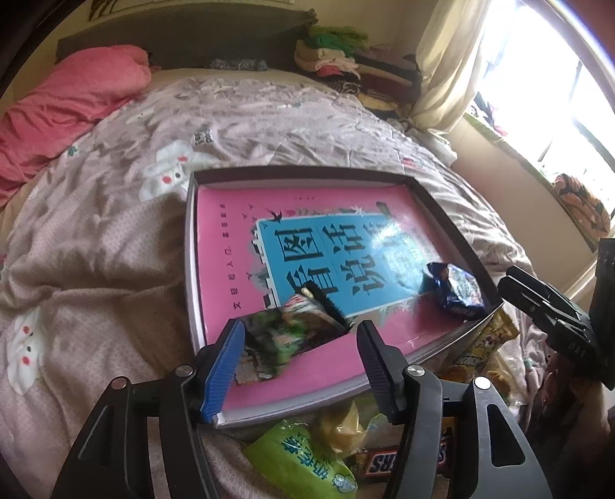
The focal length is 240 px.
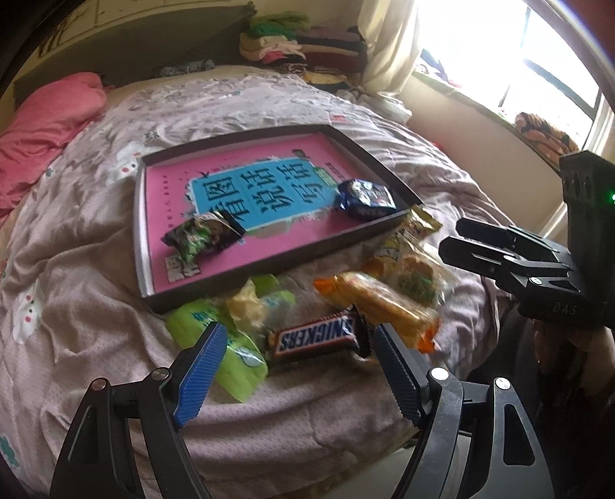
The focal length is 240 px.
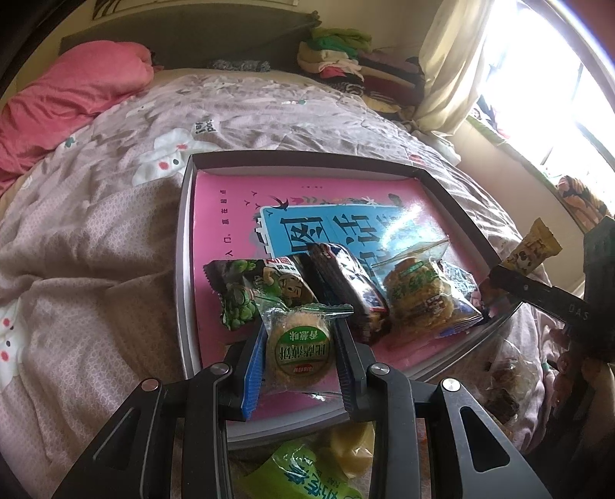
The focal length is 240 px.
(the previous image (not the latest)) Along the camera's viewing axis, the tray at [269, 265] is 7.2 inches out.
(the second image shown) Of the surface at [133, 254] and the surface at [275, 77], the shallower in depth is the surface at [133, 254].
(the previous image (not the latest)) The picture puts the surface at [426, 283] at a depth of 7.0 inches.
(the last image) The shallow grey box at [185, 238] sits 5.6 inches from the camera.
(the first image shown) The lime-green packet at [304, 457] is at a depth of 4.1 inches.
